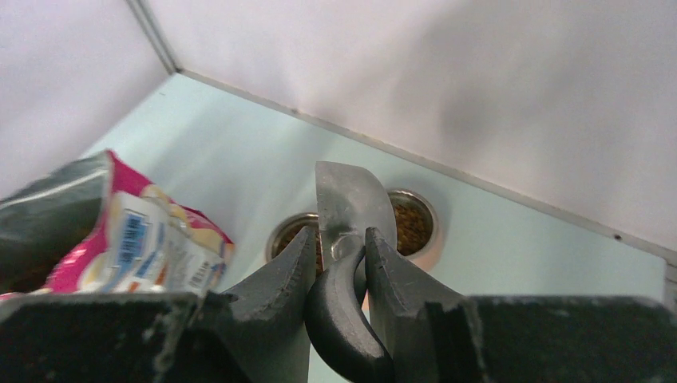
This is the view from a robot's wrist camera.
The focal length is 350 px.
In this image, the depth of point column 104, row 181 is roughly 362 millimetres.
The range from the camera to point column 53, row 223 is 369 millimetres.
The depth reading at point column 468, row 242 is 595 millimetres.
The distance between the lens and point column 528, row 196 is 636 millimetres.
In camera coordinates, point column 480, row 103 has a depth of 536 millimetres.
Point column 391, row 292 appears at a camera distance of 80 millimetres.
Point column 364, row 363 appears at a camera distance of 83 millimetres.
